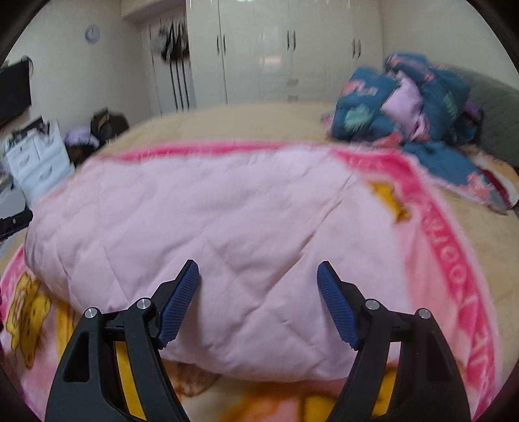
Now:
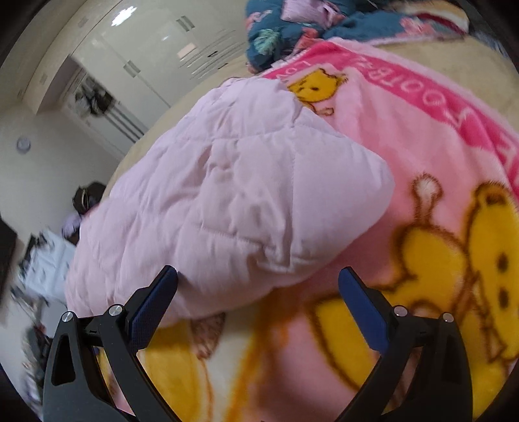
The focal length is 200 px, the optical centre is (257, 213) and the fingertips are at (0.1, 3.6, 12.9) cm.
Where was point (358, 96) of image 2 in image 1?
[411, 242]
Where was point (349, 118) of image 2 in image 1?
[396, 260]
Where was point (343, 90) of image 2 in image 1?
[402, 228]
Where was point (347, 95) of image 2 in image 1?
[403, 235]
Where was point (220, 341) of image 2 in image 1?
[207, 390]
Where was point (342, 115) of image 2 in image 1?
[392, 252]
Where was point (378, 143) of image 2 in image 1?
[406, 298]
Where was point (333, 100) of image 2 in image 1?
[390, 231]
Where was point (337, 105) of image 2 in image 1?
[392, 239]
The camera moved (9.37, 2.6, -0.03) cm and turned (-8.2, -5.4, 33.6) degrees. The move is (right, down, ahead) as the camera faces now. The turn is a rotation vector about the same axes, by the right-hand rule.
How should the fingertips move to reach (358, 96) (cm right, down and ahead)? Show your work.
Same point in image 1: (411, 242)
Lens distortion: too large to triangulate
Depth ≈ 20.4 cm
Right of the camera ≈ 13.2 cm
Down from the camera ≈ -15.2 cm
Offset = (right, down, depth) − fingertips = (13.2, -15.2, 20.4) − (0.1, 3.6, 12.9) = (13.1, -18.8, 7.5) cm
Would closing now pinch that exact spot? no
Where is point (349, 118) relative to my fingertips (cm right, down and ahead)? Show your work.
Same point in image 1: (396, 260)
Lens distortion: too large to triangulate
Depth ≈ 19.2 cm
Right of the camera ≈ 10.5 cm
Down from the camera ≈ -10.8 cm
Offset = (right, down, depth) − fingertips = (10.5, -10.8, 19.2) − (0.1, 3.6, 12.9) = (10.4, -14.4, 6.3) cm
Would closing now pinch that exact spot? no
